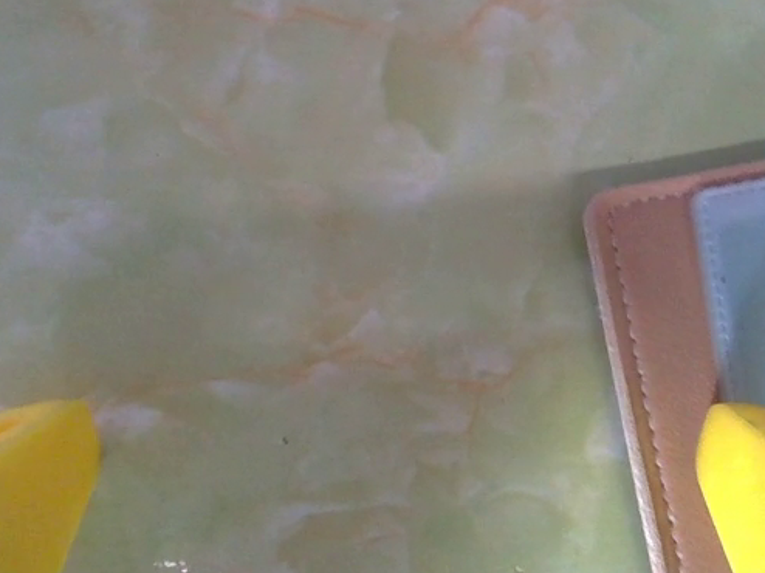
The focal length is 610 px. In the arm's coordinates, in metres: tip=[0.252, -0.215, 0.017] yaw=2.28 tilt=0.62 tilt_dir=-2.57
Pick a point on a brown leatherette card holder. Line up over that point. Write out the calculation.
Brown leatherette card holder: at (638, 225)
Spot straight below the gripper: (393, 389)
Gap right in the picture: about 0.043 m
Gap up in the picture: about 0.028 m
Picture right, in the arm's axes = (cos(yaw), sin(yaw)) = (cos(2.28), sin(2.28)) = (-0.651, 0.759)
Picture up, in the arm's axes = (-sin(yaw), cos(yaw)) = (-0.759, -0.651)
Move = gap right * picture right + gap up * picture up = 0.043 * (-0.651, 0.759) + 0.028 * (-0.759, -0.651) = (-0.049, 0.014) m
New position = tip + move = (0.252, -0.215) + (-0.049, 0.014) = (0.203, -0.201) m
Length of the move = sqrt((-0.049)^2 + 0.014^2) = 0.051 m
Lined up already (within 0.02 m)? 0.051 >= 0.02, so no
